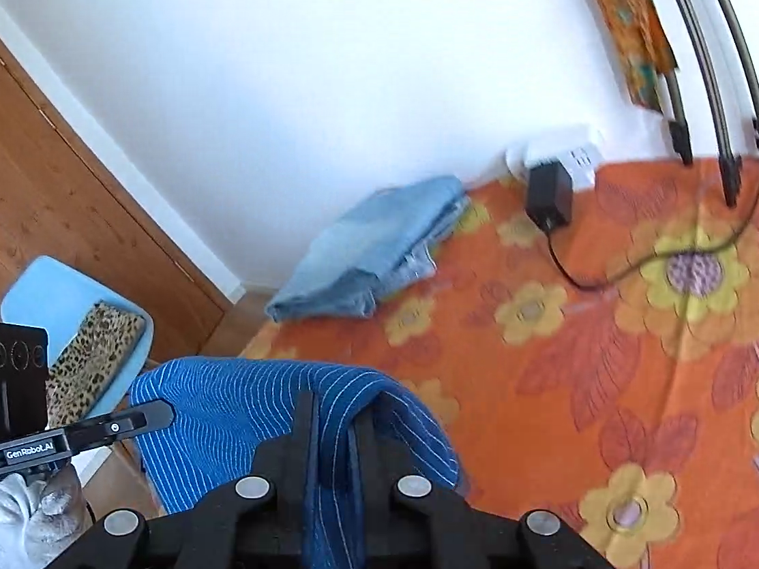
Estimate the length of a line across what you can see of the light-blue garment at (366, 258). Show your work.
True size ≈ 33.8 cm
Endpoints: (275, 320), (463, 193)
Size in the image = √((463 - 275)² + (320 - 193)²) = 227 px
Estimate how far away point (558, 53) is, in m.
0.349
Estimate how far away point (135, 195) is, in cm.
166.6
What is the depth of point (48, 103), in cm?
136.0
